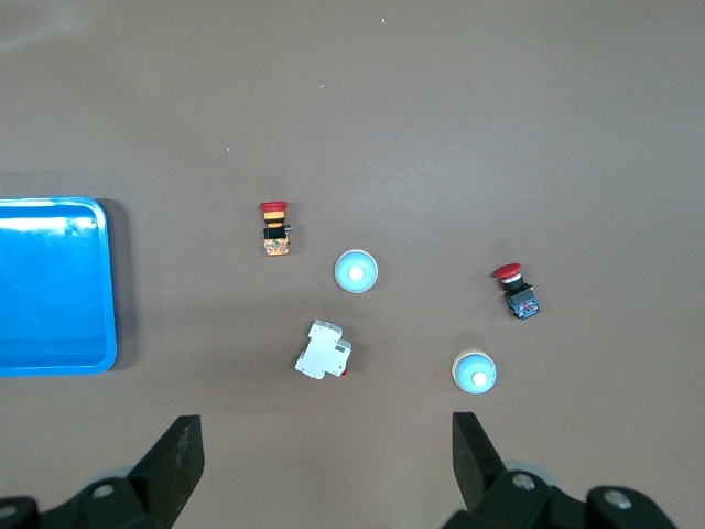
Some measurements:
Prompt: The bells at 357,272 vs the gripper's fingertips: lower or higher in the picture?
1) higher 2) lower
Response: 1

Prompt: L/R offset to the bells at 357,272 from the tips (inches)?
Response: 0.7 in to the right

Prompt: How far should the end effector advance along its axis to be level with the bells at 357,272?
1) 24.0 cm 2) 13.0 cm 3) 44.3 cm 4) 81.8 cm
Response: 3

